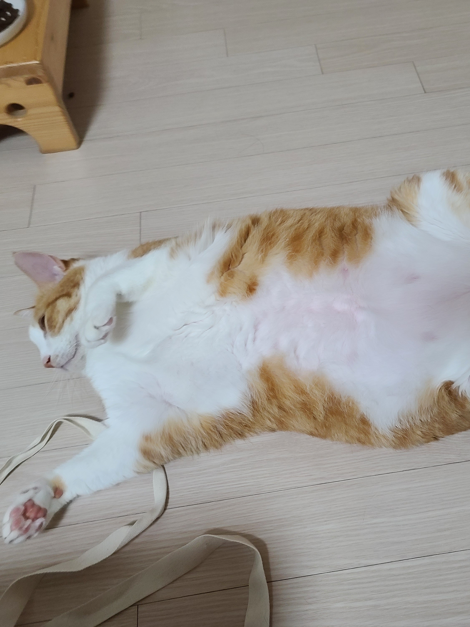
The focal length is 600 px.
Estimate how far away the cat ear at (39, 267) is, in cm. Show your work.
Endpoints: (13, 255), (66, 268)
True size ~ 6.0 cm
Size in pixels = sqrt((66 - 13)**2 + (268 - 255)**2) = 55 px
Depth = focal length * true size / size in pixels = 600 * 6.0 / 55 = 65.5 cm
